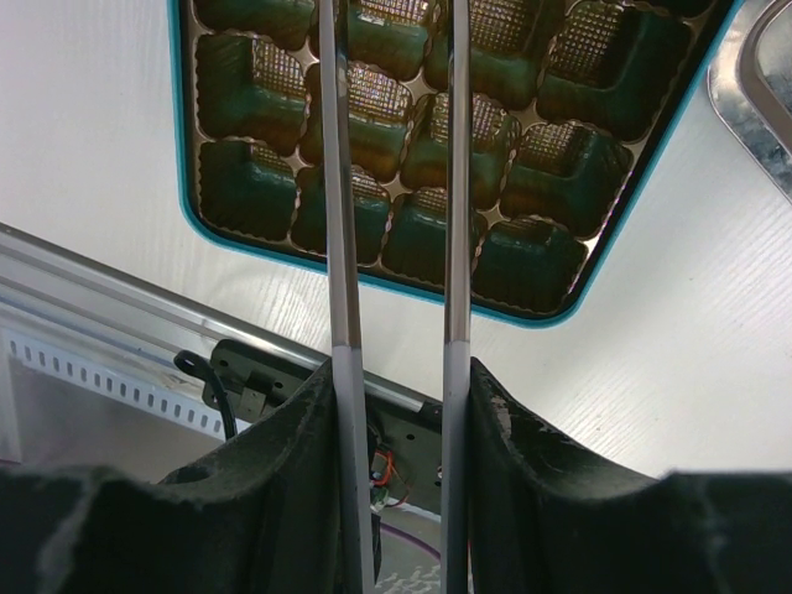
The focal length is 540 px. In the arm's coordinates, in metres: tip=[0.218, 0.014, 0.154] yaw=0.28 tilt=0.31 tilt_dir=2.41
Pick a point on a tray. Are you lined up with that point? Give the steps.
Tray: pixel (585, 67)
Going straight down, the gripper lands at: (447, 199)
Offset right in the picture ≈ 0.054 m
Offset up in the picture ≈ 0.051 m
Picture right, in the arm's axes = (cos(yaw), sin(yaw)) = (cos(0.28), sin(0.28)) = (0.961, 0.276)
Picture up, in the arm's axes = (-sin(yaw), cos(yaw)) = (-0.276, 0.961)
Move = offset right × picture right + offset up × picture up = 0.054 × (0.961, 0.276) + 0.051 × (-0.276, 0.961) = (0.038, 0.064) m
Target = tip + move = (0.218, 0.014) + (0.038, 0.064) = (0.256, 0.078) m
Length of the move = √(0.038² + 0.064²) = 0.074 m
Lined up (within 0.02 m)? 0.074 ≥ 0.02, so no
